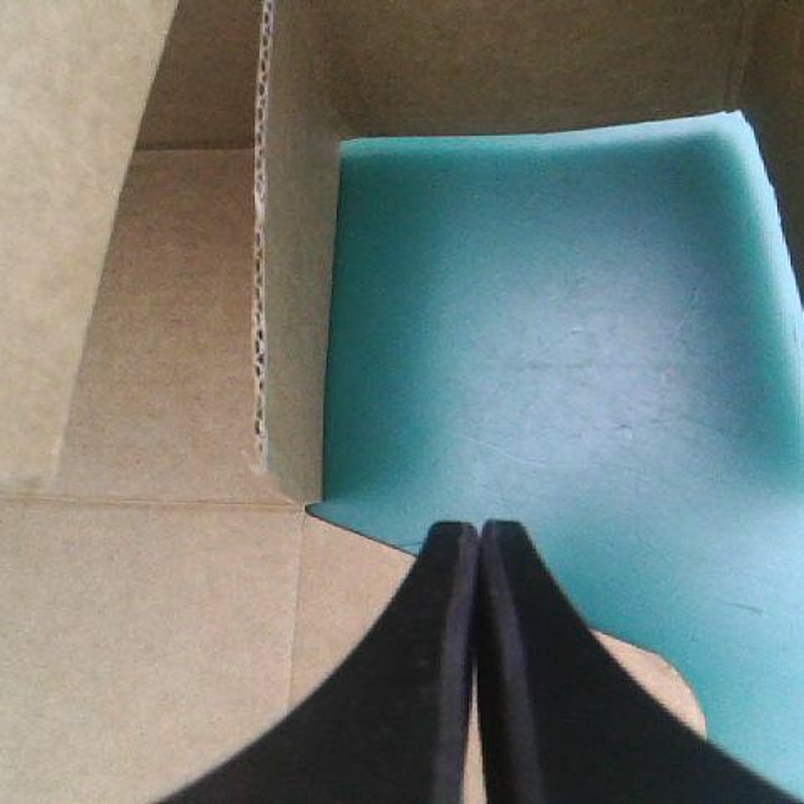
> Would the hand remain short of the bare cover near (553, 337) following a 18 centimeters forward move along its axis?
no
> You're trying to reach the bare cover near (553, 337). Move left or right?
right
